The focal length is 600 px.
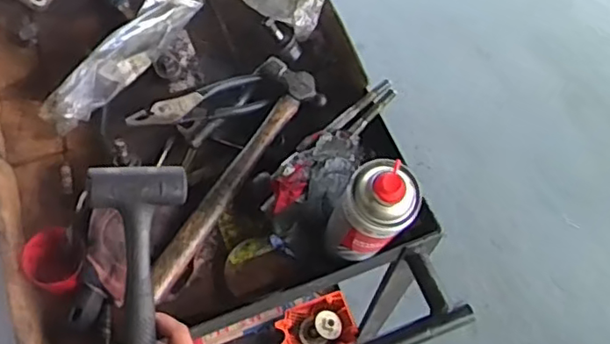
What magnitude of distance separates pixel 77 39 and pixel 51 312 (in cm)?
37.2

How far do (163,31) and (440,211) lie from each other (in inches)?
38.87

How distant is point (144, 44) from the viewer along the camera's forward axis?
2.494 feet

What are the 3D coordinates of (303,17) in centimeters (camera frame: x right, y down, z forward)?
(-0.2, -20.4, 78.8)

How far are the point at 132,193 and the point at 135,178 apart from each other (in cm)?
1.4

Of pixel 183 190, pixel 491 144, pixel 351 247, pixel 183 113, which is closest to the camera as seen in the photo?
pixel 183 190

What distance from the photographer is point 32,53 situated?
0.793 m

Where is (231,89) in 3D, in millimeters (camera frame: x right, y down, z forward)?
(-93, -105, 759)

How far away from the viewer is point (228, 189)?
0.700 meters

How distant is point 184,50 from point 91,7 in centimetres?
14.3

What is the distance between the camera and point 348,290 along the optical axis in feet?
4.513

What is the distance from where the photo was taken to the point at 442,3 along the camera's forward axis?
1856 mm

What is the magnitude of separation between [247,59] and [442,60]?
110.4cm

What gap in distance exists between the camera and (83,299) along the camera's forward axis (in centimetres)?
63.3

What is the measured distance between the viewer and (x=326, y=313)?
52.59 inches

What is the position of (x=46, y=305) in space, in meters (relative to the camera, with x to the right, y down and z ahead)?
(-0.276, 0.143, 0.639)

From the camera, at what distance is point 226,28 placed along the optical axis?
82.3 centimetres

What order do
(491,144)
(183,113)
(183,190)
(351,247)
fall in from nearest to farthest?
(183,190) < (351,247) < (183,113) < (491,144)

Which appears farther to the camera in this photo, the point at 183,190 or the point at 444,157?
the point at 444,157

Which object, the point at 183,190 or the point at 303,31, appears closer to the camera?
the point at 183,190

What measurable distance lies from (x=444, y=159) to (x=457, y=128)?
116 millimetres

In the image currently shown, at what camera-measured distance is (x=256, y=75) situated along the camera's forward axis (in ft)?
2.516

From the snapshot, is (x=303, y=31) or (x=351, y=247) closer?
(x=351, y=247)
